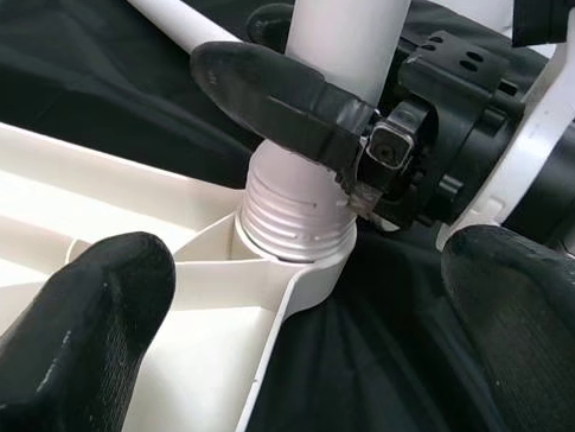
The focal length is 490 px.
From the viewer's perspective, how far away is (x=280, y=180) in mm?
181

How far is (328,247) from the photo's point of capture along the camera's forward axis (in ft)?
0.643

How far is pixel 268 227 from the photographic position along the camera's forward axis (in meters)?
0.191

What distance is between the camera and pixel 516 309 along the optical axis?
0.079 m

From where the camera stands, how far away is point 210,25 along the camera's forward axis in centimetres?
32.6

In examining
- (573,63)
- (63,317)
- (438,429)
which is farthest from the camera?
(438,429)

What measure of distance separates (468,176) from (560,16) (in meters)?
0.046

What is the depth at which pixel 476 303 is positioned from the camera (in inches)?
3.62

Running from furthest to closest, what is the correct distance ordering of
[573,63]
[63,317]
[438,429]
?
1. [438,429]
2. [573,63]
3. [63,317]

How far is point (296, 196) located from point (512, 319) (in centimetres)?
11.0

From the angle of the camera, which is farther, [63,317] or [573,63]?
[573,63]

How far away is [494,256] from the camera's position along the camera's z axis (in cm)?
8.6

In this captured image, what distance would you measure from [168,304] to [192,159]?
0.611 feet

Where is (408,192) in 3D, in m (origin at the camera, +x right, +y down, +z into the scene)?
(0.038, -0.007, 0.154)

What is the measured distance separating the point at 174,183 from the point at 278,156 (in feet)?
0.239

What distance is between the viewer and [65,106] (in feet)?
0.960

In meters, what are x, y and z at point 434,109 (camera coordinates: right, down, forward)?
(0.043, -0.031, 0.144)

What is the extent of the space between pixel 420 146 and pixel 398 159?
0.045 ft

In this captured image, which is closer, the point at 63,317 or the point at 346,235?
the point at 63,317

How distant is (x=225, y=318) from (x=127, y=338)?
4.66 inches

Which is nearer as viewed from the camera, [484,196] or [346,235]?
[484,196]

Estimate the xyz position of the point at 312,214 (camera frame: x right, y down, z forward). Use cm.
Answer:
(0.9, -0.1, 18.6)

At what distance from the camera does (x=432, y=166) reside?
0.477ft
